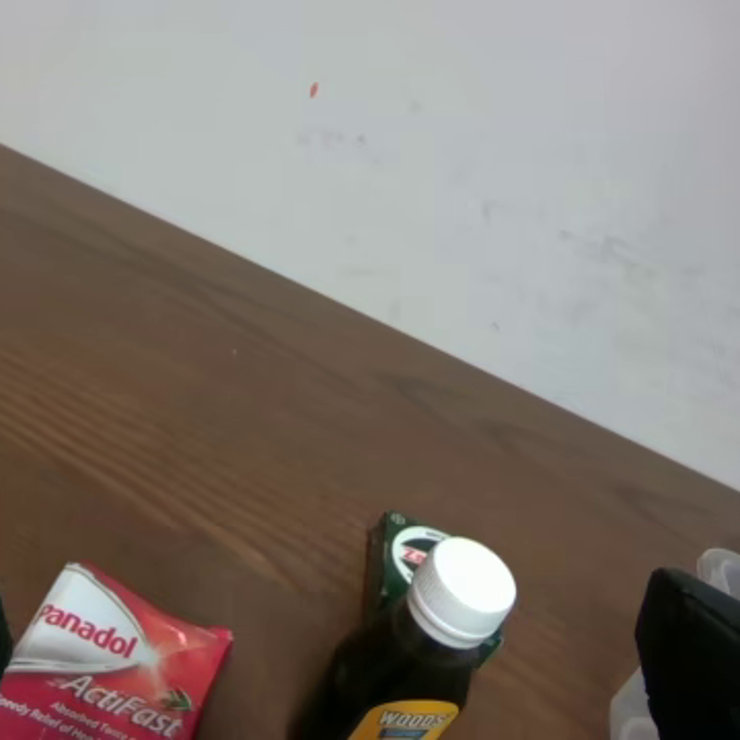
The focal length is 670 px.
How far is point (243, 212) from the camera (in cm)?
62.2
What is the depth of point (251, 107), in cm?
58.0
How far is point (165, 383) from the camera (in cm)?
43.2
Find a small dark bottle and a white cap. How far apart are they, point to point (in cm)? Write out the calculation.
Small dark bottle: at (391, 691), depth: about 21.7 cm
White cap: at (463, 588), depth: about 20.4 cm
Gap in the image plane: about 4.3 cm
Depth gap = 21.7 - 20.4 = 1.3 cm
Total distance = sqrt(gap in the image plane^2 + depth gap^2) = sqrt(4.3^2 + 1.3^2) = 4.5 cm
